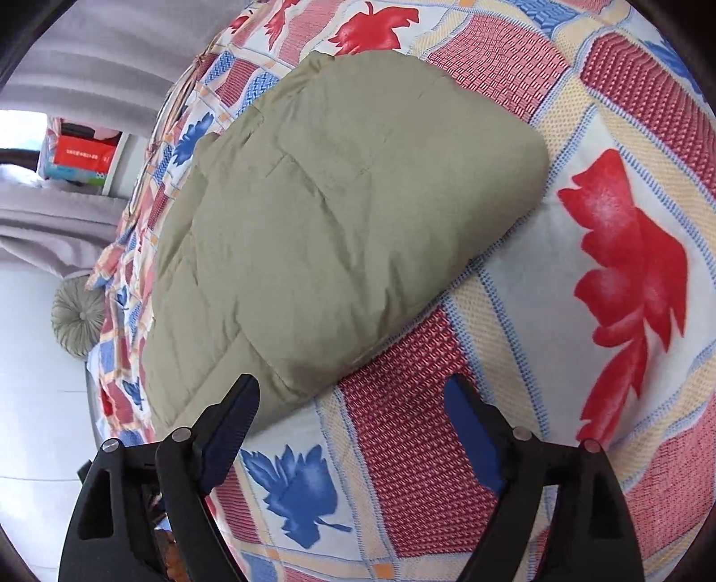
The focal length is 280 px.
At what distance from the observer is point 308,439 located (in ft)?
0.66

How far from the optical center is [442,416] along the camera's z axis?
0.13 meters

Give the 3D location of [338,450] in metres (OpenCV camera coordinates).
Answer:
(-0.008, 0.104, 0.181)

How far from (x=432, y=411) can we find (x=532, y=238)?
4.05 inches

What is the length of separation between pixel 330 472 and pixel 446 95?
25.9cm

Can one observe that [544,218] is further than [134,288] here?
No

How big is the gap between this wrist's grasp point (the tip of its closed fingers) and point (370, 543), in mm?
148

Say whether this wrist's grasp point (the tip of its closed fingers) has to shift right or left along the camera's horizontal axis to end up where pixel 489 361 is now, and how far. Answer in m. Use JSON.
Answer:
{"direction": "right", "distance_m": 0.066}

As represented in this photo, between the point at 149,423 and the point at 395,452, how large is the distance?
705 millimetres

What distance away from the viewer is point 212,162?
8.97 inches

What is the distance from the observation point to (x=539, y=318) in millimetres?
102

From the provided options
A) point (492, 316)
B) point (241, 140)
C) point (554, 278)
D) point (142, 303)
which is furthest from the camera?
point (142, 303)

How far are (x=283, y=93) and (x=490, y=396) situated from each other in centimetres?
28.8

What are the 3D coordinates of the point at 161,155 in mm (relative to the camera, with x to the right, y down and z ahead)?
(-495, -398, 519)

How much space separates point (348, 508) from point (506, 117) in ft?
0.88

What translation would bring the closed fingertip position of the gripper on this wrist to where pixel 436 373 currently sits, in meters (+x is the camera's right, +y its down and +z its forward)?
(0.045, -0.001, 0.008)

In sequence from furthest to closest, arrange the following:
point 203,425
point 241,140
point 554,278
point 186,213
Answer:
1. point 186,213
2. point 241,140
3. point 554,278
4. point 203,425

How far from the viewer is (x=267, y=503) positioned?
23.9 centimetres

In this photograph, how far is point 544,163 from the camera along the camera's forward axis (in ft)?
0.28

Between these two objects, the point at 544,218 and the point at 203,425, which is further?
the point at 544,218

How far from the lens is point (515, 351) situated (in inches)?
4.31

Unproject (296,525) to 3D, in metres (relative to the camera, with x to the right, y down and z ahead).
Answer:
(-0.054, 0.220, 0.210)

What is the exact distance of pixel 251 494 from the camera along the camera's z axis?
0.26m

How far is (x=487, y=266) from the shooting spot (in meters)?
0.12

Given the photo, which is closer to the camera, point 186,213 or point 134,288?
point 186,213

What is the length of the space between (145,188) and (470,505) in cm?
92.2

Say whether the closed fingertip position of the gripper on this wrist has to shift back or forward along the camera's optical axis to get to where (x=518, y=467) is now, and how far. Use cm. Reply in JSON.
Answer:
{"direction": "back", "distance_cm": 7.6}
